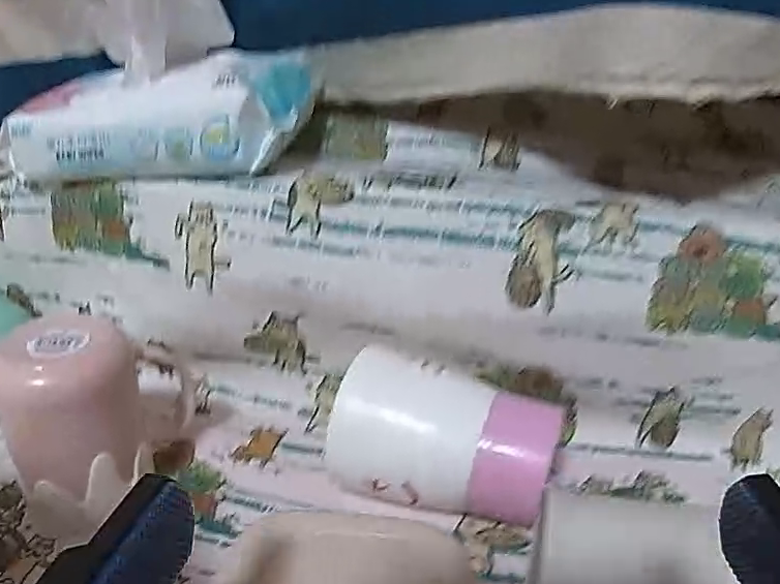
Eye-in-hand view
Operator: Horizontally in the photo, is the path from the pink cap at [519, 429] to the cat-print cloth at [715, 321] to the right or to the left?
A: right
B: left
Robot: A
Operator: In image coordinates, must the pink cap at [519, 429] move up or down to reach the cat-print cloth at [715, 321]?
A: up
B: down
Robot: A
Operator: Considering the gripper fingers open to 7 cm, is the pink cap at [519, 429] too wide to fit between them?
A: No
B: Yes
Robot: A
